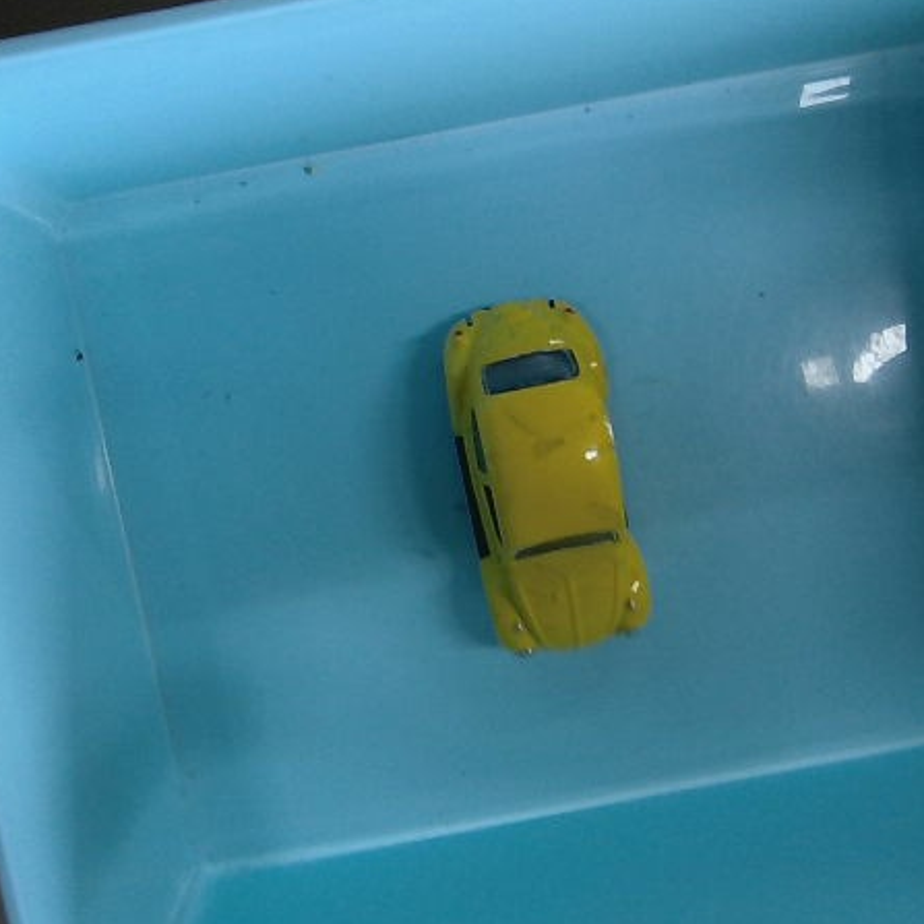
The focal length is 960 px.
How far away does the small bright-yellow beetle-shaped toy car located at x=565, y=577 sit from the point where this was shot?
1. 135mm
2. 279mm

2. 279mm

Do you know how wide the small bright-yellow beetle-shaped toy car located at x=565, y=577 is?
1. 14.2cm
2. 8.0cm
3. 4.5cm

3. 4.5cm

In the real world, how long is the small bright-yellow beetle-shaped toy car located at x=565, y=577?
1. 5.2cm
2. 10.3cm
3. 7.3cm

2. 10.3cm

